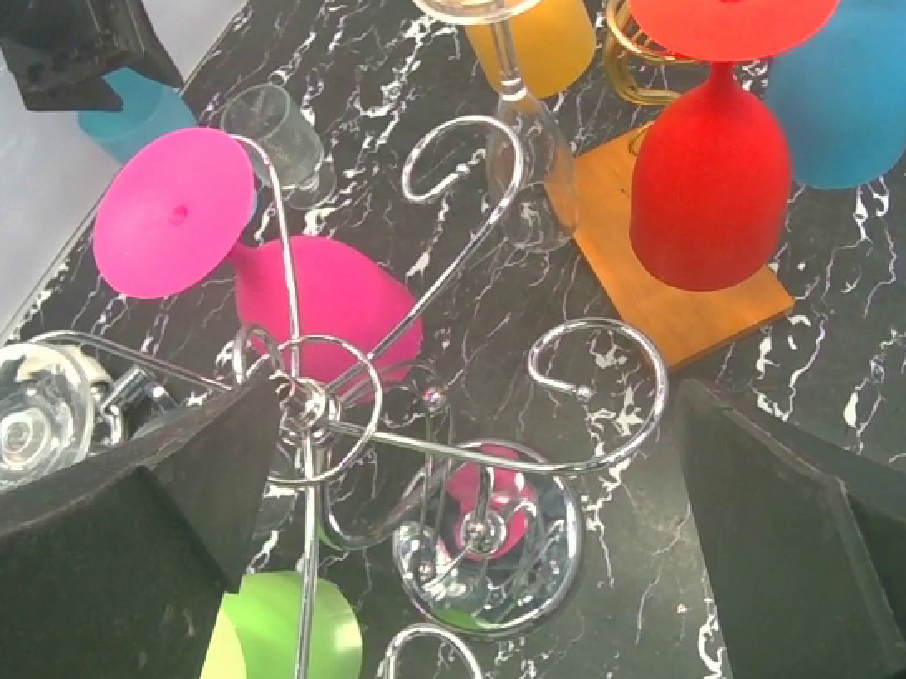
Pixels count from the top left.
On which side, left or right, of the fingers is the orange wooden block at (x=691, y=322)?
right
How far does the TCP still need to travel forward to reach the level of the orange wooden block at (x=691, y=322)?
10.3 inches
